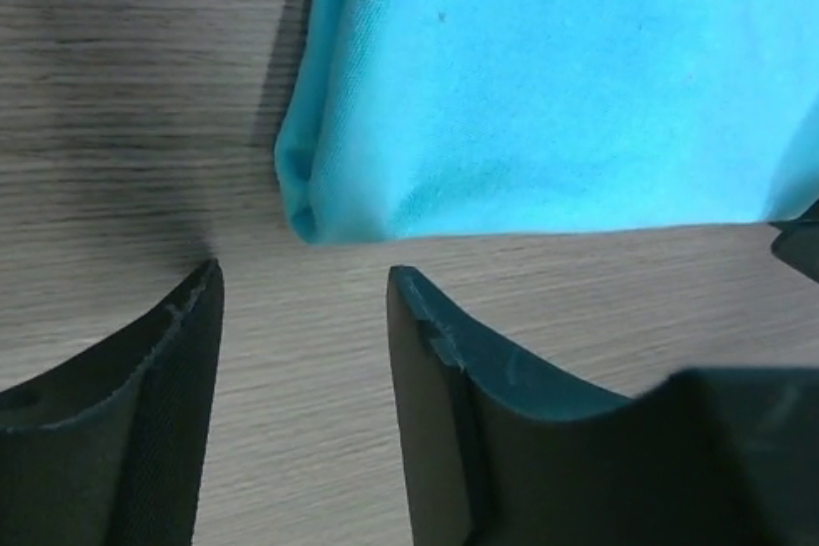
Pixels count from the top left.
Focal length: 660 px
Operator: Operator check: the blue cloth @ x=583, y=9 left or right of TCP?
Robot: Right
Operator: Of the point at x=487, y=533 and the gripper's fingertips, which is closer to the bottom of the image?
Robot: The point at x=487, y=533
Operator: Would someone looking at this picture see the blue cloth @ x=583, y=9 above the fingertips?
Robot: Yes
